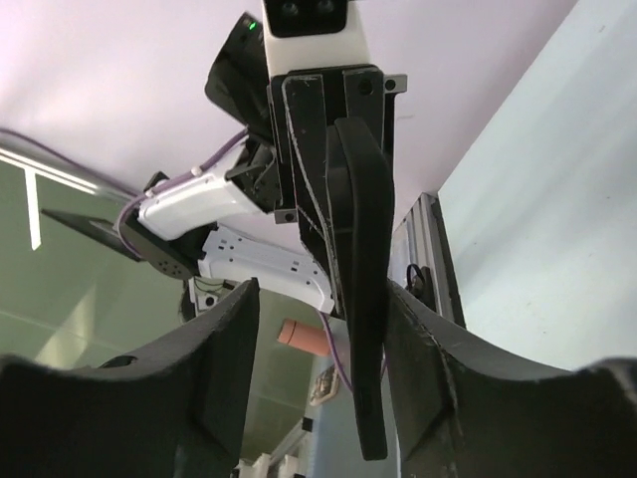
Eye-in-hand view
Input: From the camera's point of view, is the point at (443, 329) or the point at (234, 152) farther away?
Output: the point at (234, 152)
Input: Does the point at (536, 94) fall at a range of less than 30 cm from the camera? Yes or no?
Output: no
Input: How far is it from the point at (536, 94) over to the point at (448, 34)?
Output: ~17.7 cm
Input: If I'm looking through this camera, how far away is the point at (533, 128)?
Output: ~51.1 cm
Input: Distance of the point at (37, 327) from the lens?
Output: ~161.9 cm
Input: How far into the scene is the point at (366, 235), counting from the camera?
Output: ~11.1 cm
